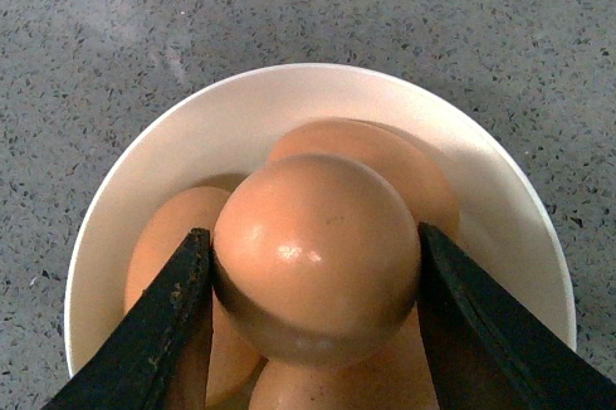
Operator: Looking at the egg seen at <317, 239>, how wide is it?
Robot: Around 3.6 cm
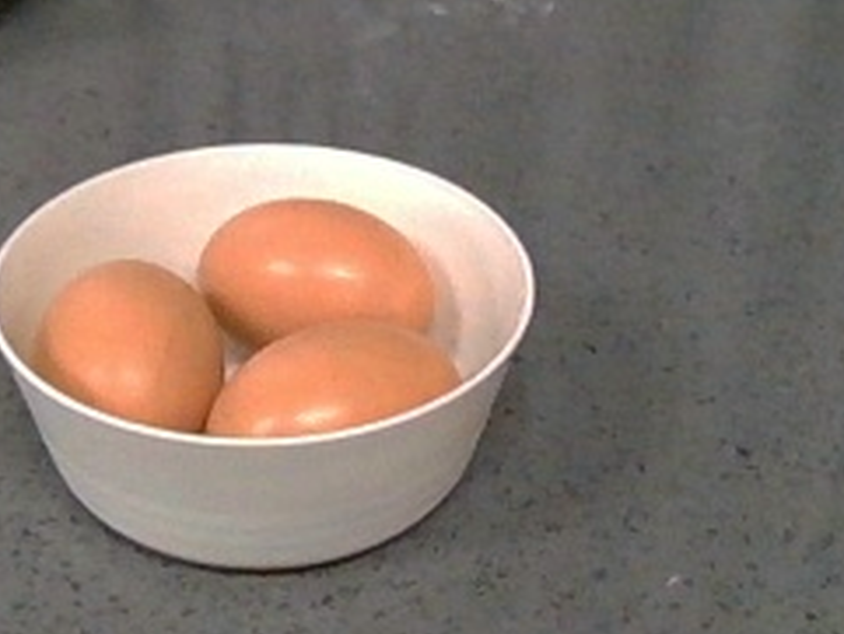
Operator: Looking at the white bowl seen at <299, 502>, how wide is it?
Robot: Around 10.8 cm
